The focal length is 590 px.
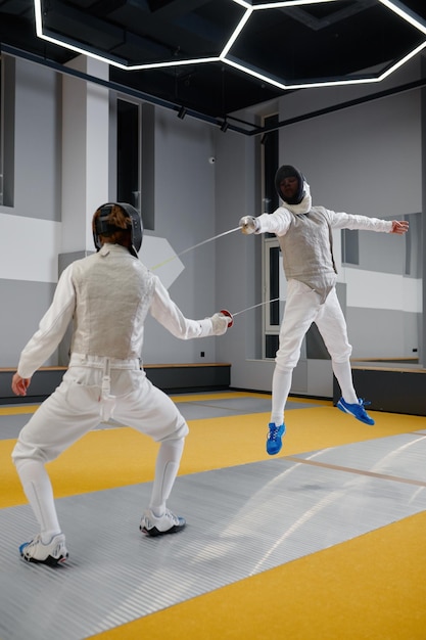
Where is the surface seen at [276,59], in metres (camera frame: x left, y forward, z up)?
(-0.74, 6.92, 3.04)

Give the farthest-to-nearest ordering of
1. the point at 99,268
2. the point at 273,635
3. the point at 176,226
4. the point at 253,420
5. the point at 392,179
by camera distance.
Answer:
the point at 176,226 → the point at 392,179 → the point at 253,420 → the point at 99,268 → the point at 273,635

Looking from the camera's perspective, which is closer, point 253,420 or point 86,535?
point 86,535

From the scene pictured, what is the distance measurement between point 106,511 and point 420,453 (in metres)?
2.20

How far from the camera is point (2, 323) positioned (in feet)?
21.0

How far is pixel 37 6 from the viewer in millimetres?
4527

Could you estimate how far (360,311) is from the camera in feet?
21.4

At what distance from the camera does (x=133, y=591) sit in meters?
1.69

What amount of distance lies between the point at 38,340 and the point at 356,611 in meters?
1.20

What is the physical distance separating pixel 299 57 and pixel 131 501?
19.4 ft

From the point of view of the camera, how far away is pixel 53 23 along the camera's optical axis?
6000 mm

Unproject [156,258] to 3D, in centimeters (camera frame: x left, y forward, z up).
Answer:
(72, 763, 80)

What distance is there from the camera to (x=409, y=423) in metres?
5.11

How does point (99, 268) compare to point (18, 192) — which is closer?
point (99, 268)

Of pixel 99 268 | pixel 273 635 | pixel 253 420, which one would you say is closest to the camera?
pixel 273 635

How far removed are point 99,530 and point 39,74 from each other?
5.95 m

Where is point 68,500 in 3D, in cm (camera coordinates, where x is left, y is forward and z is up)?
(63, 261, -79)

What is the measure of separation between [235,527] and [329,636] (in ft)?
2.85

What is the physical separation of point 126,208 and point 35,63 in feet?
18.0

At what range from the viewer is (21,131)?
657 cm

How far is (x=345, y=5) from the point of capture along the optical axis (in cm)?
571

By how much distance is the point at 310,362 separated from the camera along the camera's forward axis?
7.13 m

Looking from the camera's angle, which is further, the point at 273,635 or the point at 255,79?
the point at 255,79
